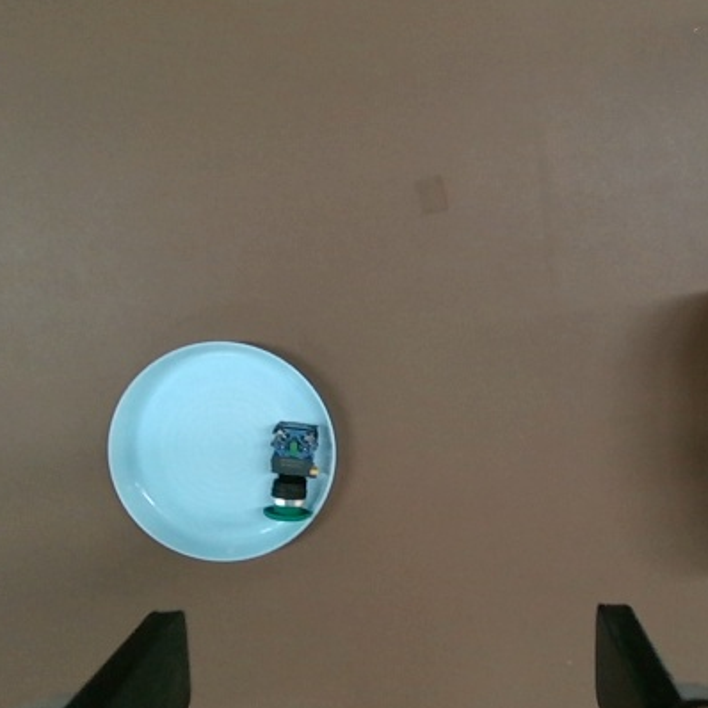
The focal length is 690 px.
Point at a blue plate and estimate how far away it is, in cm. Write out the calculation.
Position in the image: (194, 417)
Edges: (109, 451), (335, 451)
Size in pixels = 335 - 109 = 226 px
Actual size ≈ 18.6 cm
Distance from the camera = focal length × actual size / size in pixels = 690 × 18.6 / 226 = 56.8 cm
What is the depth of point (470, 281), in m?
0.588
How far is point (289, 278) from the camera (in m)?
0.578
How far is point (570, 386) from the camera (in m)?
0.602
